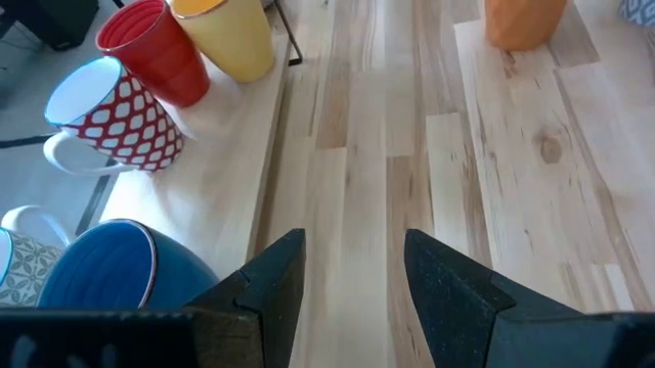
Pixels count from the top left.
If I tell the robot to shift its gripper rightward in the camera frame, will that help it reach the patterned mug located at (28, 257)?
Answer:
no
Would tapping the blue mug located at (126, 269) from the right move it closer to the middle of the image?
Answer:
no
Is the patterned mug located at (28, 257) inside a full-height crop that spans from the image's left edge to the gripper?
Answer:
yes
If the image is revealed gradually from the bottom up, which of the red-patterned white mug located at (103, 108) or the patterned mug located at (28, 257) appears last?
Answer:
the red-patterned white mug
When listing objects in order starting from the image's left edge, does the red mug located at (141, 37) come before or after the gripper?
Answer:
before
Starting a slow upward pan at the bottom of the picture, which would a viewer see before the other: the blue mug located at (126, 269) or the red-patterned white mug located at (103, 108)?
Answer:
the blue mug
